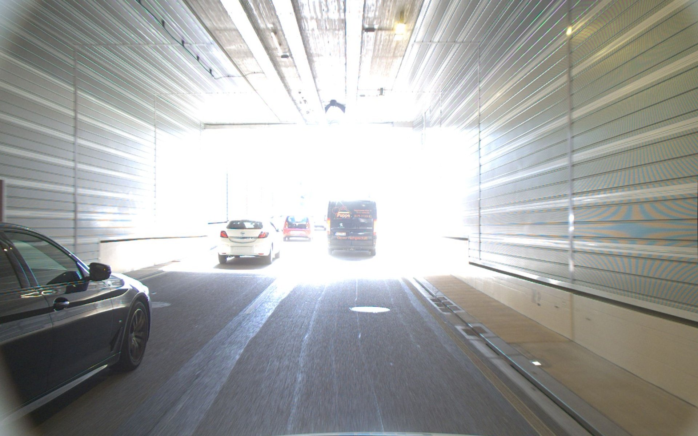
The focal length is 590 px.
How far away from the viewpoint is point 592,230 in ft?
22.3

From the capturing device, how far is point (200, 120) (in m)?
22.1

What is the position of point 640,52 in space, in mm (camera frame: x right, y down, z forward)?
(2798, -1520, 5759)

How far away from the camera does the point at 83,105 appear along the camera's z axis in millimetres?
12570

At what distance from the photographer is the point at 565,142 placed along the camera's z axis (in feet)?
24.9

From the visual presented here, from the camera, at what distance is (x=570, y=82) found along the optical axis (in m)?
7.39

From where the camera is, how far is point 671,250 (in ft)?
16.9

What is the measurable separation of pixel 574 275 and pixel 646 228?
179 centimetres

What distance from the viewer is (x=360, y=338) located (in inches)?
300

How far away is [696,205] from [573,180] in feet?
8.26

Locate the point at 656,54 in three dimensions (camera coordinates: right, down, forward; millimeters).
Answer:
(2785, -1413, 5426)

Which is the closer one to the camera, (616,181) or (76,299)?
(76,299)

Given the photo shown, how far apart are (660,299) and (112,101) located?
1274 centimetres

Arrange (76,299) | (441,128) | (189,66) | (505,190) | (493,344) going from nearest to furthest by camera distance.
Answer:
(76,299) < (493,344) < (505,190) < (189,66) < (441,128)

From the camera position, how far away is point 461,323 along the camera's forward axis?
886 cm

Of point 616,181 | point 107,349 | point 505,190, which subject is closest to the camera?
point 107,349

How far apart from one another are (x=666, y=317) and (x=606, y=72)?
258cm

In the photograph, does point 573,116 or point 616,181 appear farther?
point 573,116

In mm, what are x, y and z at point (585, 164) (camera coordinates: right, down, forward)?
(2755, -564, 6994)

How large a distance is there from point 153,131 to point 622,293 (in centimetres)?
1432

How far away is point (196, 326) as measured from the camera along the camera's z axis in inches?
319

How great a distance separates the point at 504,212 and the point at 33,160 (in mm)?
8535

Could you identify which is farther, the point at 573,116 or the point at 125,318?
the point at 573,116
